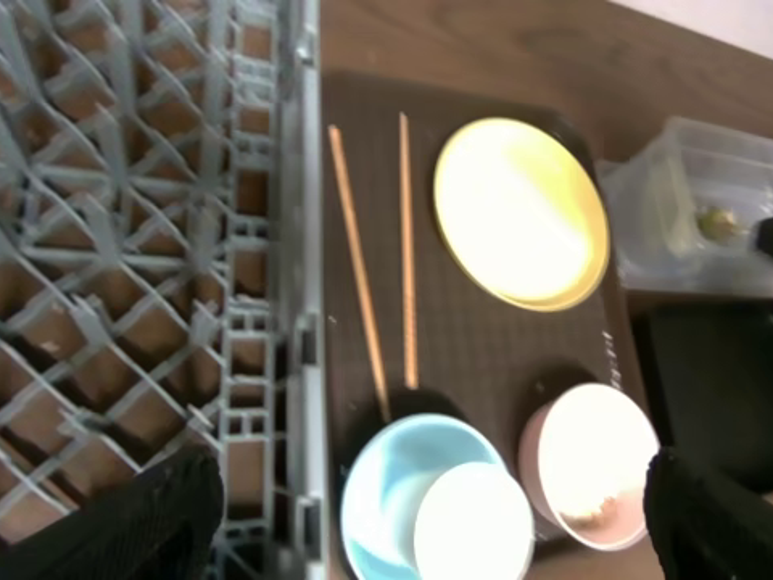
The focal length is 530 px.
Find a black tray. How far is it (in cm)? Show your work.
Position in the image: (748, 410)
Endpoints: (718, 304), (770, 490)
Size in the image = √((770 - 718)² + (490 - 304)²) = 193 px
Real size ≈ 19.9 cm
Distance from the camera = focal length · real size / size in the image = 530 · 19.9 / 193 = 54.6 cm
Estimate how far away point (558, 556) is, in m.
0.411
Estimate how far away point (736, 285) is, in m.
0.586
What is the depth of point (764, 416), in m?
0.562
